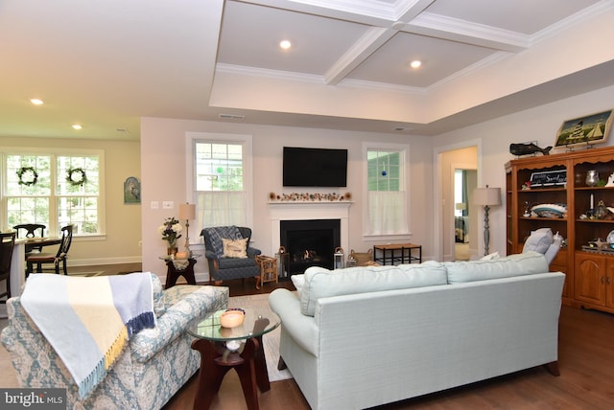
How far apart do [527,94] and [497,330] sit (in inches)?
129

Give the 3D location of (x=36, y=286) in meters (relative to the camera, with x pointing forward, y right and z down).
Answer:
(1.65, -1.35, 0.41)

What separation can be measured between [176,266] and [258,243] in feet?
4.93

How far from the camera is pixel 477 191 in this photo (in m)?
5.23

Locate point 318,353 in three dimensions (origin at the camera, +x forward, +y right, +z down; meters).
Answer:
(1.76, 0.06, 0.80)

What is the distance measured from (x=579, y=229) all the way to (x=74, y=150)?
869cm

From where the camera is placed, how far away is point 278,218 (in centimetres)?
561

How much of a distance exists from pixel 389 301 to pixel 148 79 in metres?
3.41

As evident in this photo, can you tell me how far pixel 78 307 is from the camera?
65.0 inches

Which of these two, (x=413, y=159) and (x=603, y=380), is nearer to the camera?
(x=603, y=380)

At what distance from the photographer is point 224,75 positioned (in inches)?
177

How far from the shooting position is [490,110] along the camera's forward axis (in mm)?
4805

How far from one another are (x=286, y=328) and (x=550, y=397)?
5.81 ft

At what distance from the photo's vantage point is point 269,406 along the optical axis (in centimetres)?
208

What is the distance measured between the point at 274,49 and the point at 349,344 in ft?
11.4

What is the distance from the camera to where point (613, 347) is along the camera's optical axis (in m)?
2.83

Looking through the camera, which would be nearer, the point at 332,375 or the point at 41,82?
the point at 332,375

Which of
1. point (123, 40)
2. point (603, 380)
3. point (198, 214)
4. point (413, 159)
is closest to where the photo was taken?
point (603, 380)

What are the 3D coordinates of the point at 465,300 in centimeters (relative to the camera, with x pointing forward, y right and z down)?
(203, 98, 59)

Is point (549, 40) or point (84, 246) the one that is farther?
point (84, 246)

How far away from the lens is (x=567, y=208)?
12.8ft

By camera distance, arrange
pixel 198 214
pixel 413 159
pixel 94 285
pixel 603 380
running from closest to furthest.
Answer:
pixel 94 285, pixel 603 380, pixel 198 214, pixel 413 159

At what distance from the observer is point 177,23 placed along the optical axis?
8.45 feet
